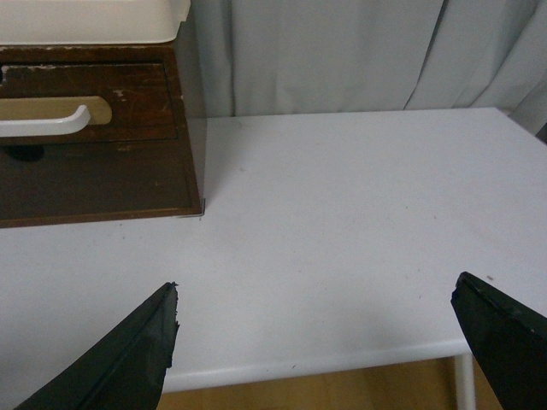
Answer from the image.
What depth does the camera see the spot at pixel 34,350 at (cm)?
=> Around 32.3 cm.
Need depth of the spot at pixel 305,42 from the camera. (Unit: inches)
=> Around 22.3 in.
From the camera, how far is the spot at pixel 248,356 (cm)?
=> Around 32.4 cm.
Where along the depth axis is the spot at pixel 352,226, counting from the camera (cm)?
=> Around 45.9 cm.
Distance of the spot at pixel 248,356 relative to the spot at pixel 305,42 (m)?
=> Around 0.493 m.
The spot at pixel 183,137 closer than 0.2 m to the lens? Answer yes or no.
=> No.
